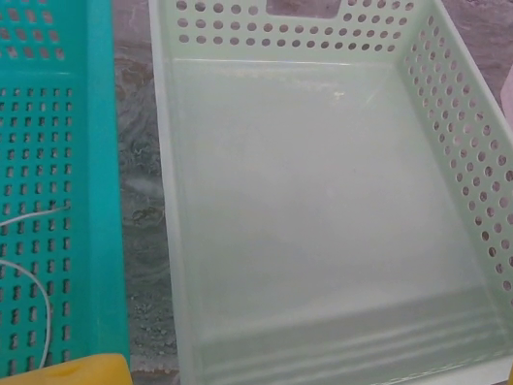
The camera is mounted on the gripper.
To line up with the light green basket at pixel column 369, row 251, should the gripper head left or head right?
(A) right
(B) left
A

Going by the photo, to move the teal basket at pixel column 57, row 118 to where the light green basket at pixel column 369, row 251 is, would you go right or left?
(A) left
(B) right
B

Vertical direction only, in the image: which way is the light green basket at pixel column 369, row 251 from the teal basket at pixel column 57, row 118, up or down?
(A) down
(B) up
A

